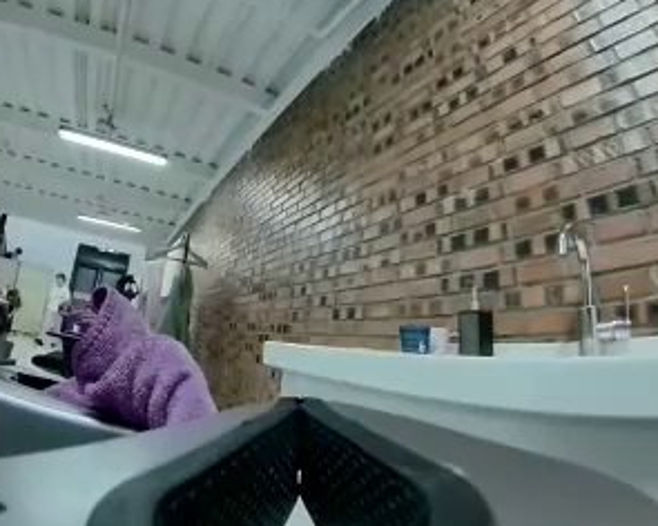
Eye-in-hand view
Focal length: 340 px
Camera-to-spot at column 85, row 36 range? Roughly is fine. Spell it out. one hundred ninety centimetres
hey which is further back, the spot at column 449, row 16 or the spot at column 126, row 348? the spot at column 449, row 16
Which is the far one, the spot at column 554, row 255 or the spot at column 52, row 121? the spot at column 52, row 121
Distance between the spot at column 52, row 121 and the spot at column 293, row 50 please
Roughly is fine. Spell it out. three hundred eight centimetres
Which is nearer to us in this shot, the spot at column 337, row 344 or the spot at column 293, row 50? the spot at column 337, row 344
